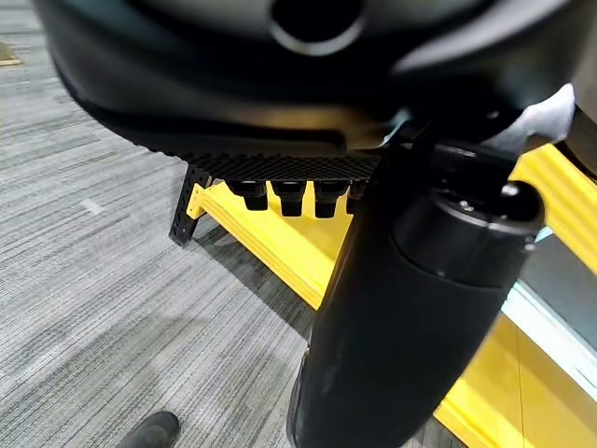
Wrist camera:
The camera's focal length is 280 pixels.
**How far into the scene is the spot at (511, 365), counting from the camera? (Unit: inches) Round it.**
29

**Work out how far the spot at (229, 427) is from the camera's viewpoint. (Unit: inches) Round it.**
21

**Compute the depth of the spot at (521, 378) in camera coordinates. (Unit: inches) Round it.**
29

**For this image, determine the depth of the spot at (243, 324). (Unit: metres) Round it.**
0.65

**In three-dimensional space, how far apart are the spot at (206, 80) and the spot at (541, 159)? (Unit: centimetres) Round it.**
39

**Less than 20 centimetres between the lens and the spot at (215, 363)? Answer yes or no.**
No

